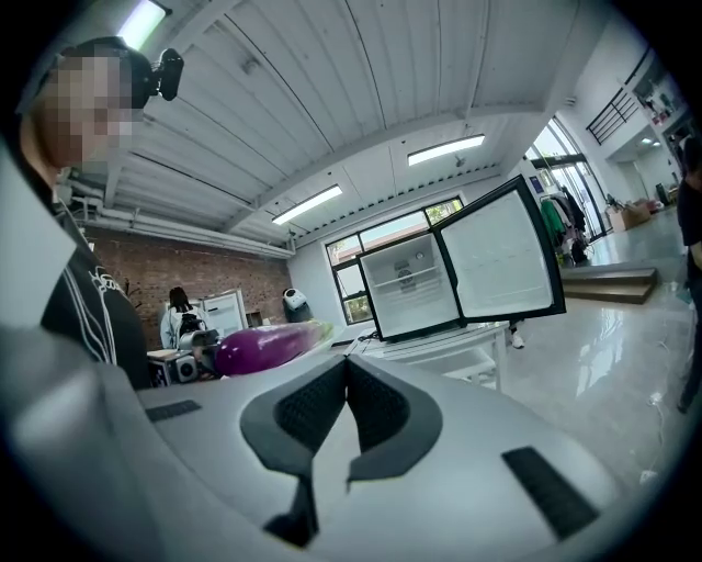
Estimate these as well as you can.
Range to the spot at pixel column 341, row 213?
3.63 m
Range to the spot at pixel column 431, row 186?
3.23 m
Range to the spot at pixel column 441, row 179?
3.11 m
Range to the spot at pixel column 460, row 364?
0.70 m
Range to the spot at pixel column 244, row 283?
2.91 m
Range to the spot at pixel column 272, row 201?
2.21 m
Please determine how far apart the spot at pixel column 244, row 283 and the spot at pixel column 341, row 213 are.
2.56 m
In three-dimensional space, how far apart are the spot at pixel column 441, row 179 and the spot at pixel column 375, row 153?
2.02 m
